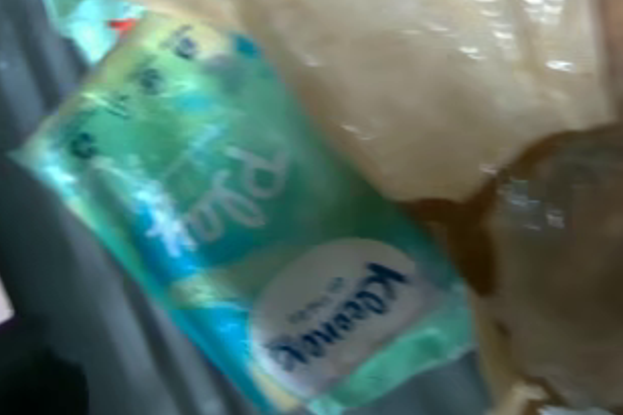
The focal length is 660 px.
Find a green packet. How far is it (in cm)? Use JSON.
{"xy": [298, 278], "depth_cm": 11.9}
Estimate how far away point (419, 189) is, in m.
0.096
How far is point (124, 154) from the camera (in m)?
0.117
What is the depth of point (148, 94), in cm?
11.5
